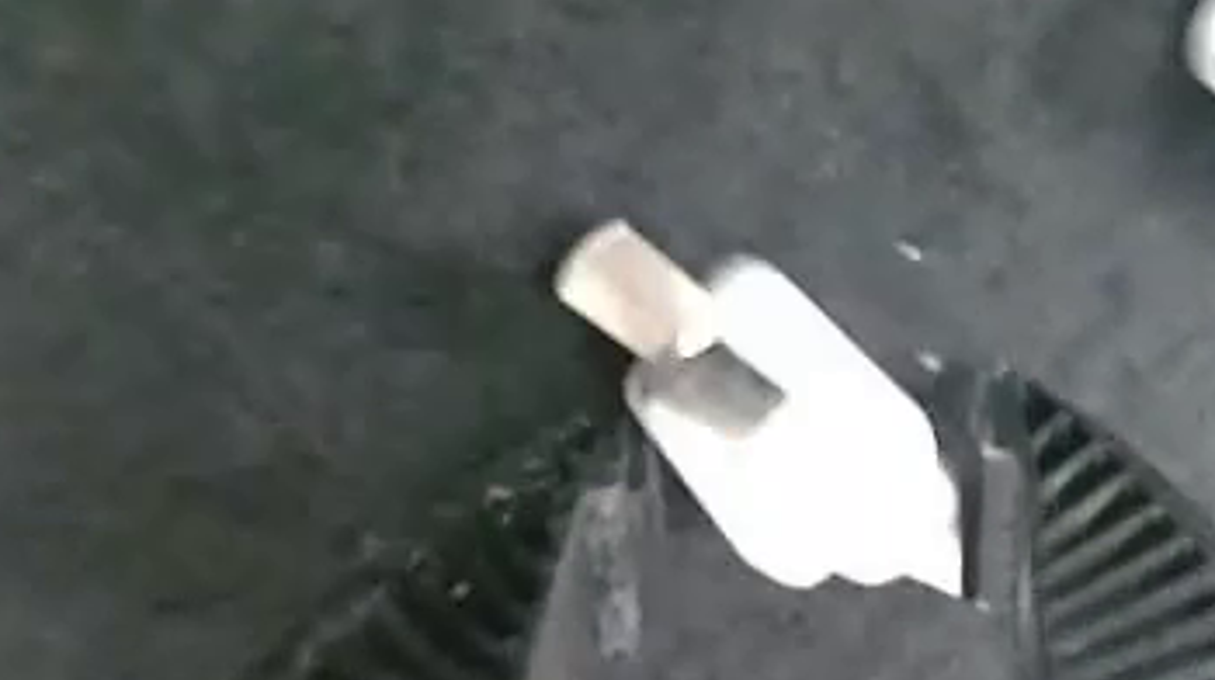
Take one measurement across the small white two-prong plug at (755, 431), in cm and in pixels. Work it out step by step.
True size: about 1.6 cm
Edges: (693, 494), (848, 340)
Size in pixels = sqrt((848 - 693)^2 + (494 - 340)^2) = 218 px
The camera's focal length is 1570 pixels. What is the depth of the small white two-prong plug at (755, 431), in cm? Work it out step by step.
Depth = focal length * true size / size in pixels = 1570 * 1.6 / 218 = 11.5 cm
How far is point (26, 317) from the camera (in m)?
0.096
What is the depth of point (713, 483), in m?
0.116
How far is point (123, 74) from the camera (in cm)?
9.0
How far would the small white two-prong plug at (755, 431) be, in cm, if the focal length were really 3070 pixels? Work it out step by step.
Depth = focal length * true size / size in pixels = 3070 * 1.6 / 218 = 22.5 cm
